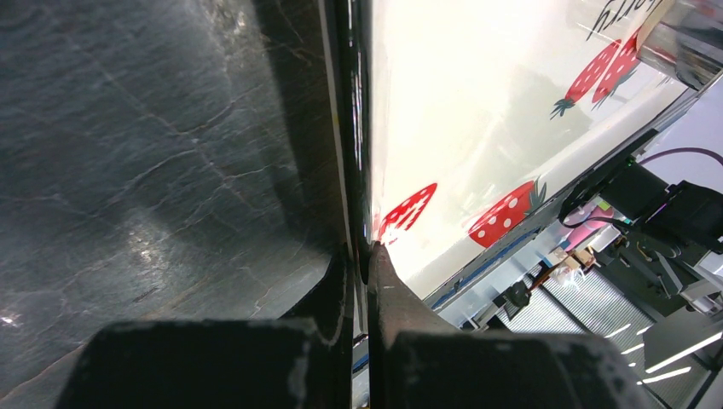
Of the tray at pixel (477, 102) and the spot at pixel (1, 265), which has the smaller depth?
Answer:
The spot at pixel (1, 265) is the nearer one.
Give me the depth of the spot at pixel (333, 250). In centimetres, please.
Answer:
The camera is 15 centimetres from the spot at pixel (333, 250).
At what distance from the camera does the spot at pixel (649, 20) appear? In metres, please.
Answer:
I'd say 0.18 metres.
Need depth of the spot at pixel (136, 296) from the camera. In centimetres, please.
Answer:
9 centimetres.
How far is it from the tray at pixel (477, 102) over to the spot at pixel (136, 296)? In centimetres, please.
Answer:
It comes to 12 centimetres.
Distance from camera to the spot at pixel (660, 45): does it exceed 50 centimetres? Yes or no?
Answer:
No
